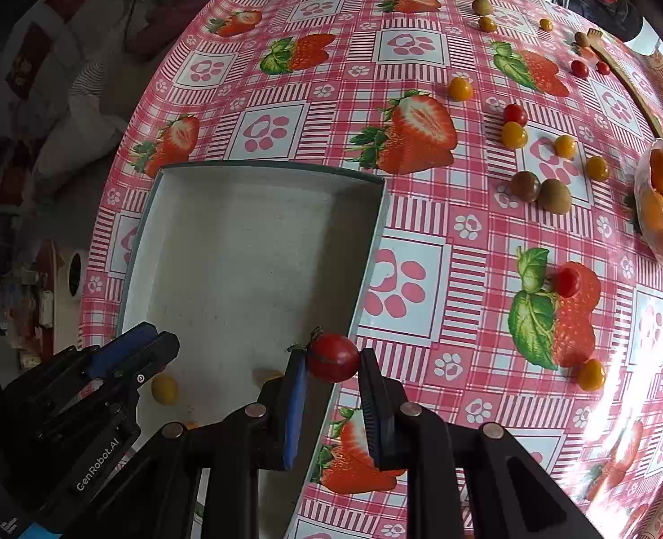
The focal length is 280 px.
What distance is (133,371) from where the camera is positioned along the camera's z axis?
0.115 meters

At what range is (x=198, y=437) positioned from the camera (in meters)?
0.061

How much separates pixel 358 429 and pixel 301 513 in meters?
0.106

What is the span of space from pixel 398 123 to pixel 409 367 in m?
0.184

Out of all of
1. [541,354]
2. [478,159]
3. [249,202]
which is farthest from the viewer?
[249,202]

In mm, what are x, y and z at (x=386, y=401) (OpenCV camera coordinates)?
(17, 41, 77)

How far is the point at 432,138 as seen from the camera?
18.8 centimetres

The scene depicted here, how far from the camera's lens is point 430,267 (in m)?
0.176

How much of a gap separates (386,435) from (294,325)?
13.0cm

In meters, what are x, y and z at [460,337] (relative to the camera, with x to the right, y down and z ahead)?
(0.084, 0.043, 0.163)

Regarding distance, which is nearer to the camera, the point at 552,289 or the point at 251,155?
the point at 552,289

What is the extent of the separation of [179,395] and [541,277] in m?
0.312

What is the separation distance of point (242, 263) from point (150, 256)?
0.108m

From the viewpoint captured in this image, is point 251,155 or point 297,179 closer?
point 297,179

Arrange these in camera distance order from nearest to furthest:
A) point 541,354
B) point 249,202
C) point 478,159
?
point 541,354 → point 478,159 → point 249,202

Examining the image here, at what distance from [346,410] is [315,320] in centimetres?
6.8

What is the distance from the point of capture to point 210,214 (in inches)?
8.91

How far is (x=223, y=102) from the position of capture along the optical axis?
25.7 cm

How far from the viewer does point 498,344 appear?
155 mm

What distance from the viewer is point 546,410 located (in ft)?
0.441

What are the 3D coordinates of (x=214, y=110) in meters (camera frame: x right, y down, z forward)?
(-0.133, -0.184, 0.258)

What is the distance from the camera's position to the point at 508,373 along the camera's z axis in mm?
149
